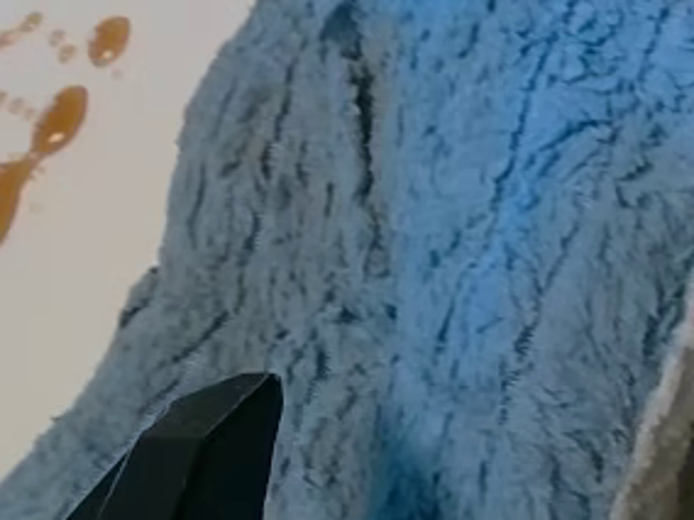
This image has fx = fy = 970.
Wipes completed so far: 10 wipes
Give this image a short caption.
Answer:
Fuzzy blue cloth beside brown splotches
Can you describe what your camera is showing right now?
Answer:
A fluffy blue-grey cloth covers most of a pale surface that has brown splotches on it, with a dark gripper finger at the bottom edge and a bit of greyish-beige material at the right.
Please determine how far apart the surface at <172, 64> and the rag located at <450, 250> are. Use centimeters.
Answer:
11.3
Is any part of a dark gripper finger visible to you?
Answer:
Yes, a dark, angular finger pokes in at the bottom edge.
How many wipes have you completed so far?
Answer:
10 wipes
Now determine: the surface at <492, 487> or the surface at <172, 64>, which is farther from the camera?
Answer:
surface at <172, 64>
Of the surface at <673, 142> and the surface at <463, 118>, which is a longer way from the camera?
Answer:
surface at <463, 118>
